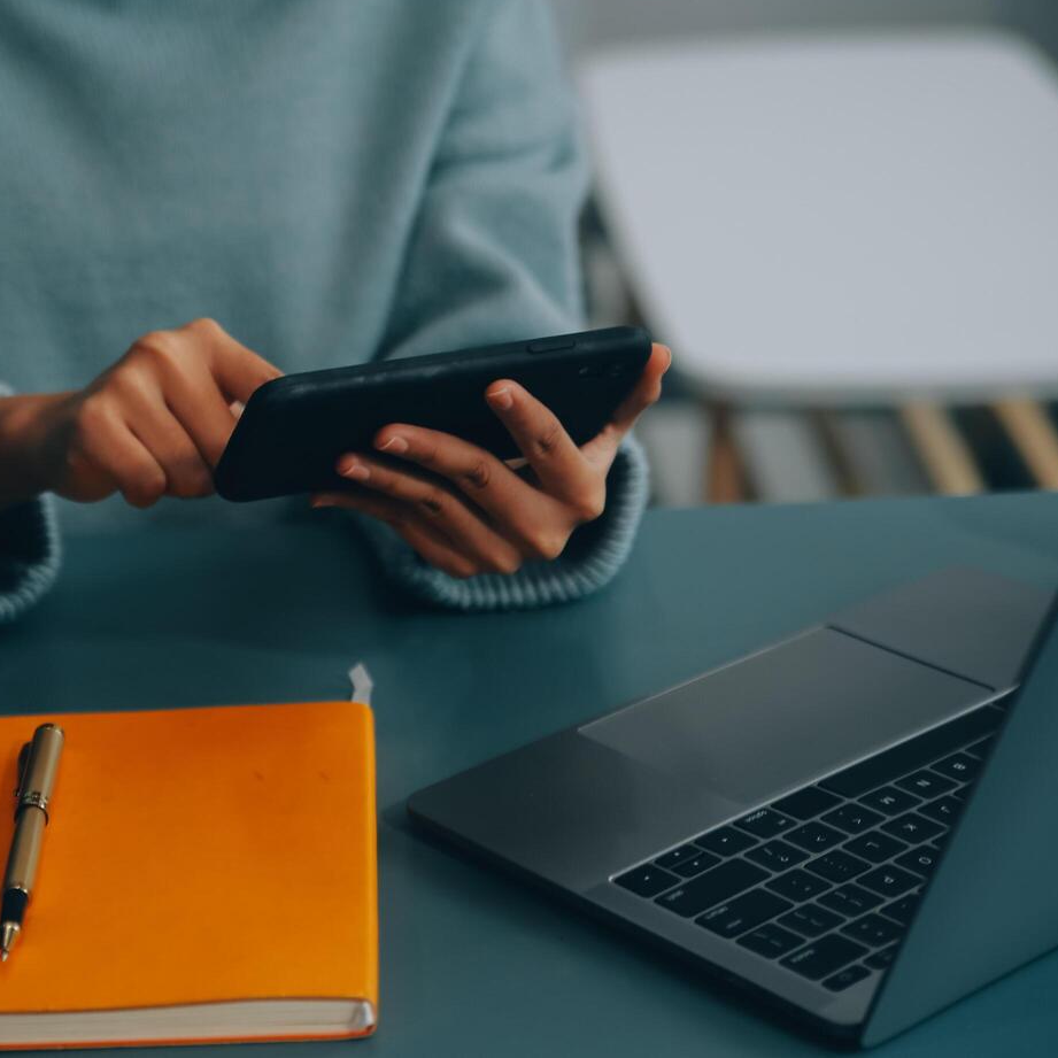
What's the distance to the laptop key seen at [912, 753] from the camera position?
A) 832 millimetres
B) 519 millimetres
A
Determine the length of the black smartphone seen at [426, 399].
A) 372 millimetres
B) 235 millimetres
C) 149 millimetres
C
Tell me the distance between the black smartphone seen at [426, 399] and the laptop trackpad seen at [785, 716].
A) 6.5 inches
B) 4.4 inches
A
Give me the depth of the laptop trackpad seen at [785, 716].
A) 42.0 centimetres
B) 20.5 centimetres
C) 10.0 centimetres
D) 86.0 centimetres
D
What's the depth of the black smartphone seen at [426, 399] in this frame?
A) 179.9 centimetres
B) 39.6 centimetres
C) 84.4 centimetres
C
